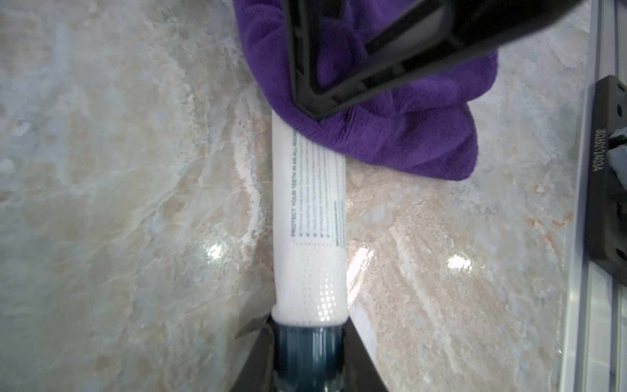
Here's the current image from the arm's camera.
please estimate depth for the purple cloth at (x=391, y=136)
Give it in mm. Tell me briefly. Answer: Estimated at 117 millimeters.
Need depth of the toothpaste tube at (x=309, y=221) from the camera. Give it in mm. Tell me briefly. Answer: 90 millimeters, roughly.
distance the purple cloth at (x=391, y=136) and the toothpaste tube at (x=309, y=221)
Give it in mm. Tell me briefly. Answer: Straight line: 64 millimeters.
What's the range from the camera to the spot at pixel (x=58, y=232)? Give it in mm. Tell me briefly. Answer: Roughly 86 millimeters.
